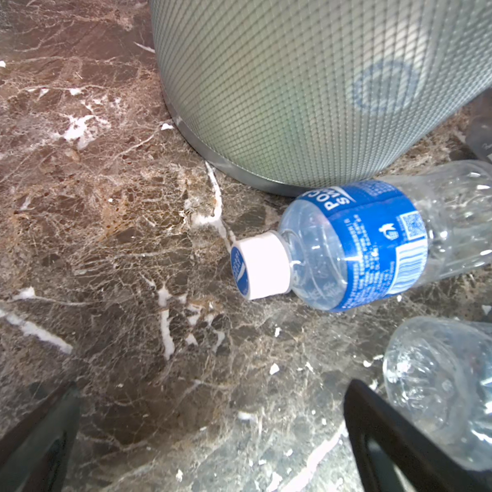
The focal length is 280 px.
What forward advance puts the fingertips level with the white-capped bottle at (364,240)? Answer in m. 0.051 metres from the fingertips.
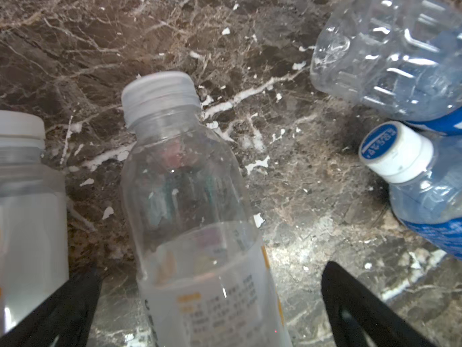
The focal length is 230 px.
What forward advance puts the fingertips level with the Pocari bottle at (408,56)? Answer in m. 0.063 metres from the fingertips.
